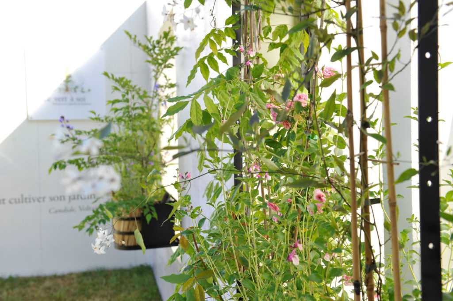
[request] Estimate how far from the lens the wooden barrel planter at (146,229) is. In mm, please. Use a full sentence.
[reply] The range from the camera to the wooden barrel planter at (146,229) is 3722 millimetres.
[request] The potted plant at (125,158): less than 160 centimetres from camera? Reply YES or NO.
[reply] NO.
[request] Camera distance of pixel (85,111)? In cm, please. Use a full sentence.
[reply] Measured from the camera, pixel (85,111) is 531.0 centimetres away.
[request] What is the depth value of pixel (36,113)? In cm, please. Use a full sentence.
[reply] The z-distance from the camera to pixel (36,113) is 520.4 centimetres.
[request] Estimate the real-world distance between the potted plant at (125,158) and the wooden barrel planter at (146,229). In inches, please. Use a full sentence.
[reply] The straight-line distance between the potted plant at (125,158) and the wooden barrel planter at (146,229) is 16.4 inches.
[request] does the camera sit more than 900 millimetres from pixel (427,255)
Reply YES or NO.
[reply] YES.
